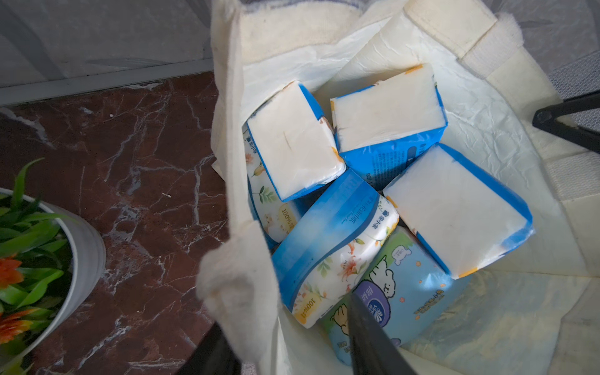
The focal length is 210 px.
closer to camera: point [381, 306] or point [103, 76]? Answer in a sentence. Point [381, 306] is in front.
What's the depth of point [91, 302] in this frame in centimeters? Answer in a sentence. Point [91, 302] sits about 25.2 centimetres away.
Say whether point [385, 211] is located less than 8 centimetres from the camera that shot this. Write 1 for yes and 0 for no. 0
Find which of point [54, 96] and point [314, 193] lies farther from the camera. Answer in a sentence. Point [54, 96] is farther.
Let me know the depth of point [357, 39]. Give it in centimeters. Answer in a sentence. It's roughly 15.8 centimetres from the lens.
